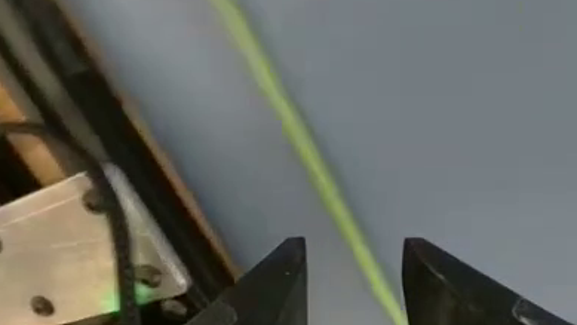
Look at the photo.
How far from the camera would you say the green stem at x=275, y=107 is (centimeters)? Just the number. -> 13.9
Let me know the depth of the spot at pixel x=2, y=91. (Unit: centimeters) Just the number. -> 14.3
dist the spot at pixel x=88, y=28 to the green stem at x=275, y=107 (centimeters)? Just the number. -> 5.8
